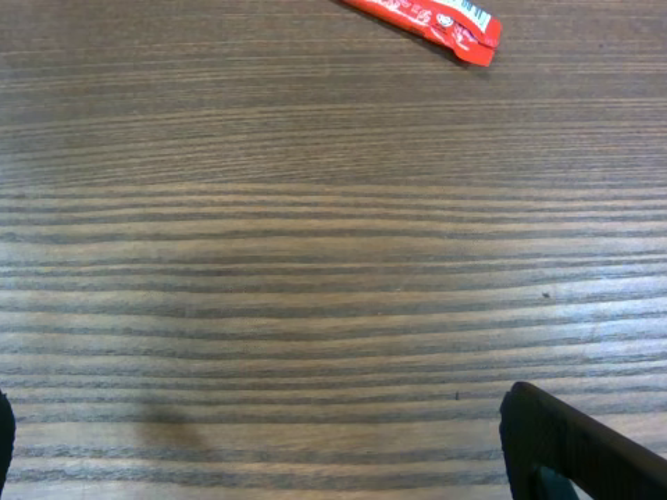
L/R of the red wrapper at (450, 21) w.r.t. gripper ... right
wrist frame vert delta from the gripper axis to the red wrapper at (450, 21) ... up by 8cm
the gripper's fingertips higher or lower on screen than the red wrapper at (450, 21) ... lower
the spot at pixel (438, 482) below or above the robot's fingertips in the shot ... below
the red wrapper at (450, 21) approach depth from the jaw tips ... 16cm
